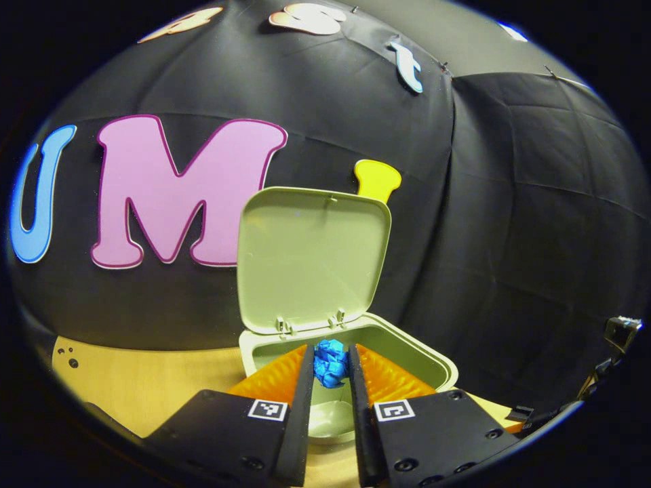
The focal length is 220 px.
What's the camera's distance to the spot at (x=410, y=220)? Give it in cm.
Estimated at 63.0 cm.

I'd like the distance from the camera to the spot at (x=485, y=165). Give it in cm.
53.9 cm.

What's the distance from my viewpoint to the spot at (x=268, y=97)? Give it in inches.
Roughly 12.1 in.

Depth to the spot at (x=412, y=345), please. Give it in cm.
Somewhere near 24.3 cm.

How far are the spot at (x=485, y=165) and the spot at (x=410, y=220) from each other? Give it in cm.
About 36.4 cm apart.

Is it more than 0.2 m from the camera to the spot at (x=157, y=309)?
Yes

